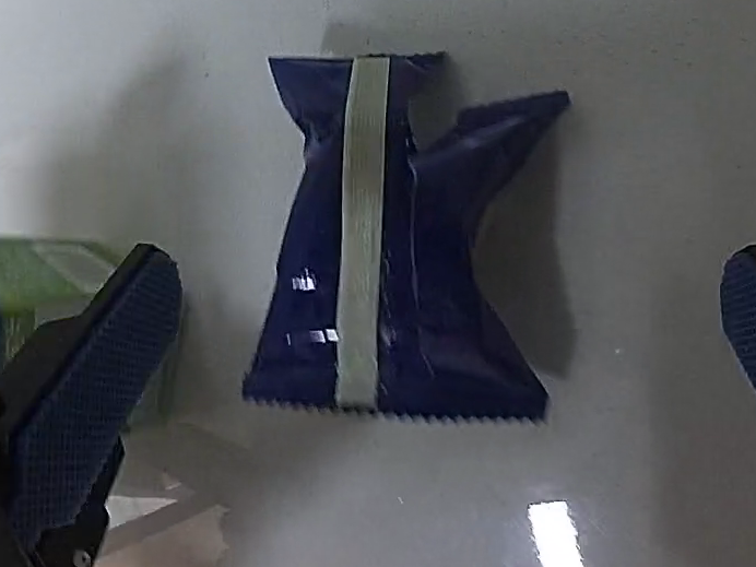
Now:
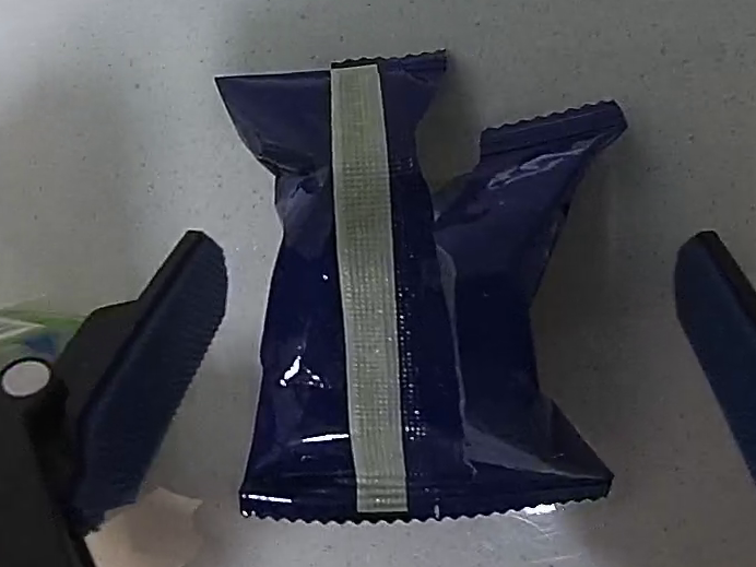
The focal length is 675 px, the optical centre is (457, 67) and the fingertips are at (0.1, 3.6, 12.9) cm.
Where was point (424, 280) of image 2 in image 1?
[403, 216]
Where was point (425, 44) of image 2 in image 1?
[440, 49]
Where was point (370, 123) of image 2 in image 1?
[377, 98]
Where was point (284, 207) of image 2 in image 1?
[310, 153]
